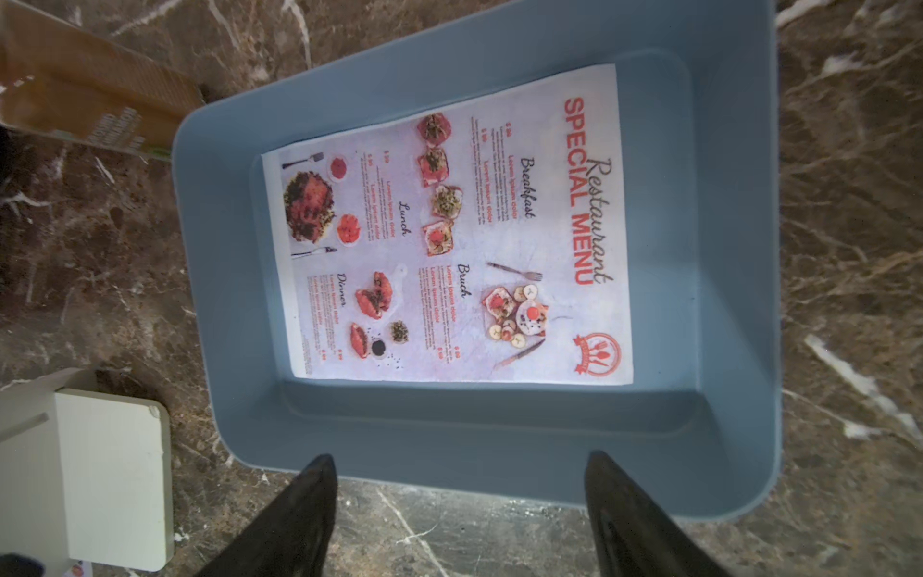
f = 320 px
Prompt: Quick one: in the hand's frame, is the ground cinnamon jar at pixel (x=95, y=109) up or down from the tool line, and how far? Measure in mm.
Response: 90 up

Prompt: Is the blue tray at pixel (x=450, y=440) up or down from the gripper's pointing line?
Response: down

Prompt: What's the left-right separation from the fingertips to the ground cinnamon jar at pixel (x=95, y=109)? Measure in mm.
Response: 189 to the left

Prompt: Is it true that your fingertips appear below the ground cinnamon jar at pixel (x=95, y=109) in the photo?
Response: yes

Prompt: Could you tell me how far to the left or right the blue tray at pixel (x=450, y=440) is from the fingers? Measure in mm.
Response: 6 to the left

